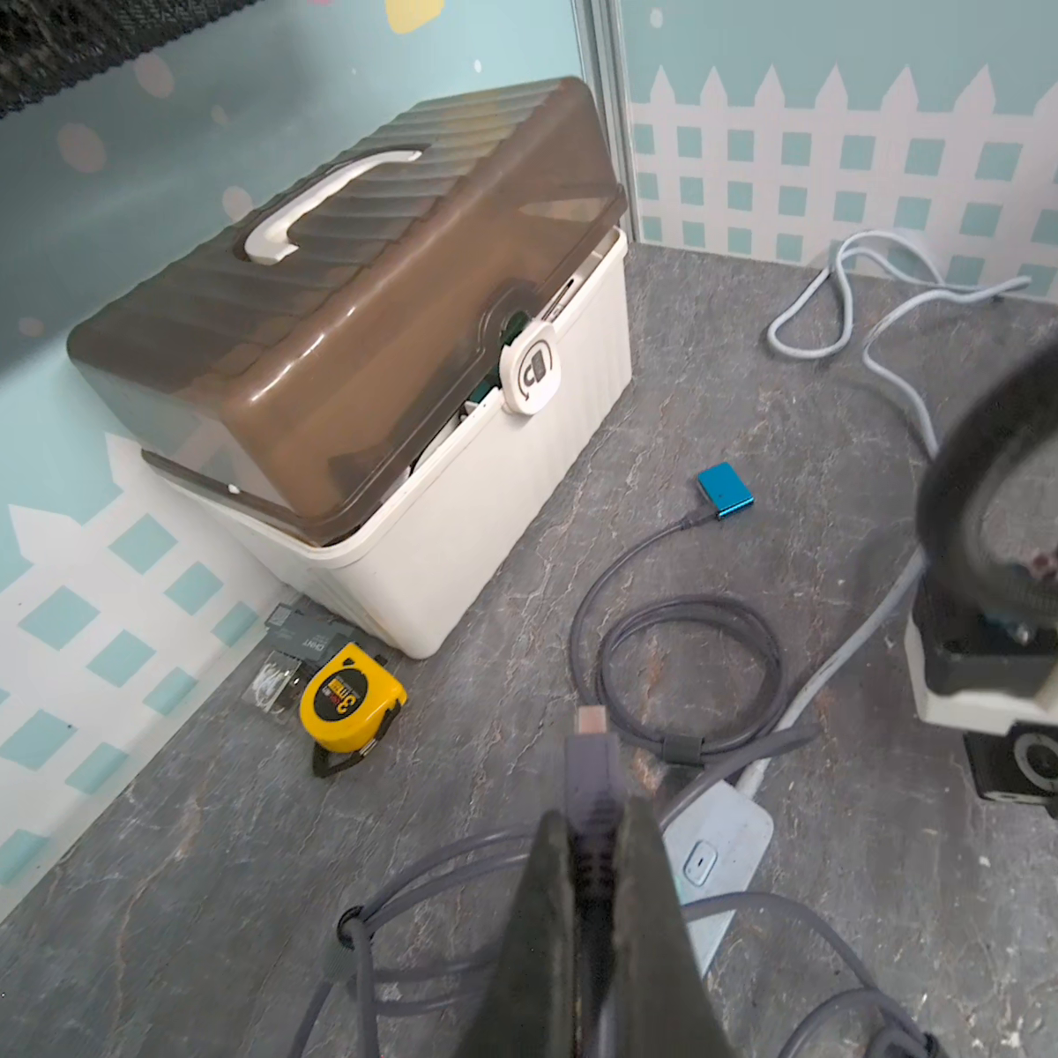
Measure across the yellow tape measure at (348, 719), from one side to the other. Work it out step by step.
Real size ≈ 5.9 cm
Edges: (309, 683), (375, 743)
Size in pixels = √((375 - 309)² + (743 - 683)²) = 89 px
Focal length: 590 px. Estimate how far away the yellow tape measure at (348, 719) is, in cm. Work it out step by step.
Depth = focal length · real size / size in pixels = 590 · 5.9 / 89 = 39.1 cm
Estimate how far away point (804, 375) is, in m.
0.529
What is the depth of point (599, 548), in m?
0.447
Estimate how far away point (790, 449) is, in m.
0.477
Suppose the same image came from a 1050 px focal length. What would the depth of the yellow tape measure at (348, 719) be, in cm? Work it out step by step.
Depth = focal length · real size / size in pixels = 1050 · 5.9 / 89 = 69.6 cm
